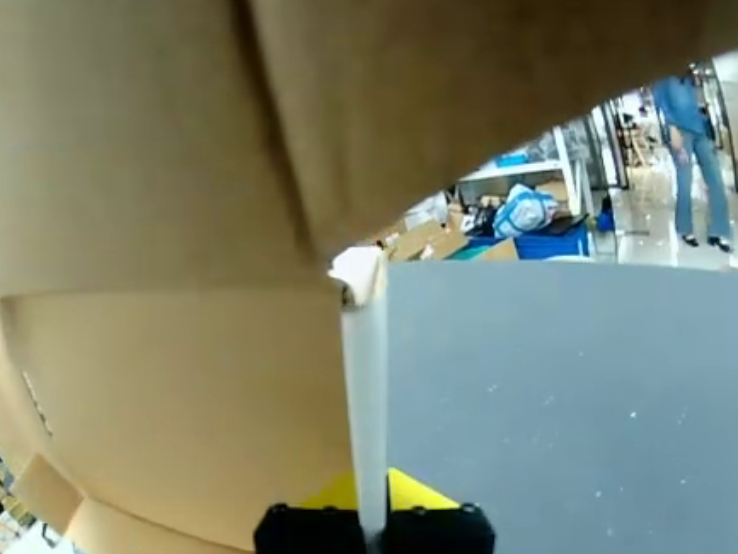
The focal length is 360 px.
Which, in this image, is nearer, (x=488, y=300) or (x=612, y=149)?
(x=488, y=300)

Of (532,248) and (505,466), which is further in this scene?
(532,248)

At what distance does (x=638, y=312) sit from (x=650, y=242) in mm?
2828

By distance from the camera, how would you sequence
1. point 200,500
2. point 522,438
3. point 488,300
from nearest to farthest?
point 200,500
point 522,438
point 488,300

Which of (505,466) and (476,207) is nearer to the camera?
(505,466)

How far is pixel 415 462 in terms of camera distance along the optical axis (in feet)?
0.734

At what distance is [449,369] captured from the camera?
0.319 meters

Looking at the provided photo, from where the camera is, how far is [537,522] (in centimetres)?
14.5

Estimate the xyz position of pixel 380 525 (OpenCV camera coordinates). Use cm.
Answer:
(0.3, 5.5, 6.5)

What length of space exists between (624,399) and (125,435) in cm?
30.8

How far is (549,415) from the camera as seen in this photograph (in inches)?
8.61

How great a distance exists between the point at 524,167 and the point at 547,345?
2435 millimetres

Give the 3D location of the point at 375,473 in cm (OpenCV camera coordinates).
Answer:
(0.1, 3.9, 6.3)

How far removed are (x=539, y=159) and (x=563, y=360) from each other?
2446 millimetres

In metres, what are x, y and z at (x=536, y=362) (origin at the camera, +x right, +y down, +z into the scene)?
(0.147, 0.071, 0.283)

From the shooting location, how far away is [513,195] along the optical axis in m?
2.318

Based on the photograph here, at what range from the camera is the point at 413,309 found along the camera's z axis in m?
0.479

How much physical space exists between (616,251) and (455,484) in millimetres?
2651

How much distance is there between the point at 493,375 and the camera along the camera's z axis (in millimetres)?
287

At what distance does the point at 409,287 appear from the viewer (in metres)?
0.566

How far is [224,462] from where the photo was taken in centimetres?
11.4

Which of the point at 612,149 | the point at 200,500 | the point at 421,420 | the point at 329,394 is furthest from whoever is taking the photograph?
the point at 612,149

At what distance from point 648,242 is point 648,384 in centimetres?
293.9
